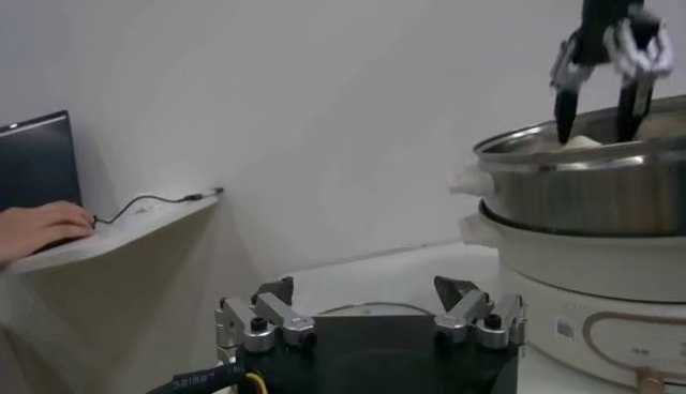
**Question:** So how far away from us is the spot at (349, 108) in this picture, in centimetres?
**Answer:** Somewhere near 70.6 centimetres.

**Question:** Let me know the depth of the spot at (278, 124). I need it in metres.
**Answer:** Approximately 0.731 metres.

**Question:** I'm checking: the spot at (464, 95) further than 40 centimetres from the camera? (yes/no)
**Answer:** yes

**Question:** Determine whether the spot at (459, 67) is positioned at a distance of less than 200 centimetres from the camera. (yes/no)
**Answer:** yes

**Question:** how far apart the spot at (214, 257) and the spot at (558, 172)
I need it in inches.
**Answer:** The distance is about 28.8 inches.

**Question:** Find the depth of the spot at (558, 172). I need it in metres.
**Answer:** The spot at (558, 172) sits about 0.281 metres away.

